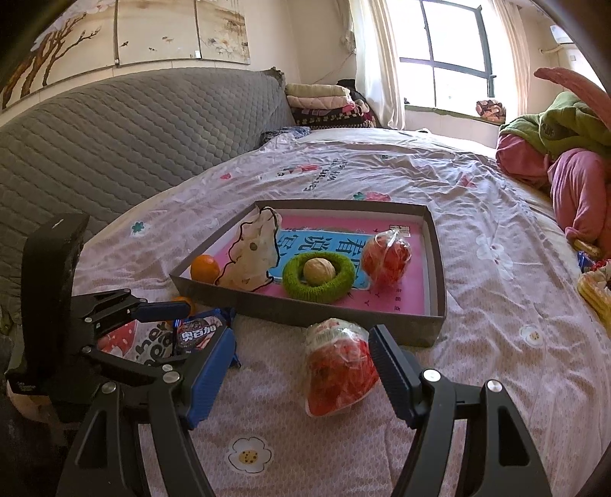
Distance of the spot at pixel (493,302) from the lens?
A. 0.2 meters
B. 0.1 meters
A

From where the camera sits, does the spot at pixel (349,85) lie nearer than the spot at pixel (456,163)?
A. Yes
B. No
B

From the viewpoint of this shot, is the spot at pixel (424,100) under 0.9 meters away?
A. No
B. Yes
A

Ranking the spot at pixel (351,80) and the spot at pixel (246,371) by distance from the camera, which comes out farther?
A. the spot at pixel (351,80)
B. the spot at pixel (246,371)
A

